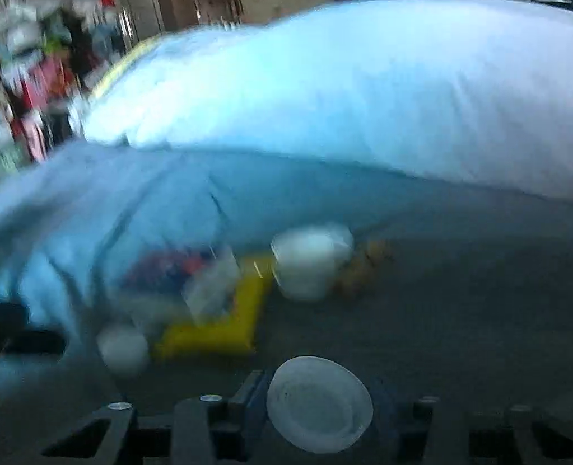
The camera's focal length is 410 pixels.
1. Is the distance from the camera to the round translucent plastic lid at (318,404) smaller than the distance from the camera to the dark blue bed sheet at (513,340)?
Yes.
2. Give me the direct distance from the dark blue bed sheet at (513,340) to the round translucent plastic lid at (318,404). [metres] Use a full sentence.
In the real scene, the dark blue bed sheet at (513,340) and the round translucent plastic lid at (318,404) are separated by 0.134 metres, point to point.
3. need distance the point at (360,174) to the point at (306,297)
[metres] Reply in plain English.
Straight-line distance, the point at (360,174) to the point at (306,297): 0.209 metres.
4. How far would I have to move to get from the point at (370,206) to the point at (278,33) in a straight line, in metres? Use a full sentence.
Measured in 3D, the distance from the point at (370,206) to the point at (278,33) is 0.305 metres.
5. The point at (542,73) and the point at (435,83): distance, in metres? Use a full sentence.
The distance separating the point at (542,73) and the point at (435,83) is roughly 0.104 metres.
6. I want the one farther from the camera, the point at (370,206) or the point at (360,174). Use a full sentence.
Depth comparison of the point at (370,206) and the point at (360,174): the farther is the point at (360,174).
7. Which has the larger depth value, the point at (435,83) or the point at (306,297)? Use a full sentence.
Ranking the point at (435,83) and the point at (306,297) by depth, the farther comes out as the point at (435,83).
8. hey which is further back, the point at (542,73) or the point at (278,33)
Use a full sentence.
Depth comparison of the point at (542,73) and the point at (278,33): the farther is the point at (278,33).
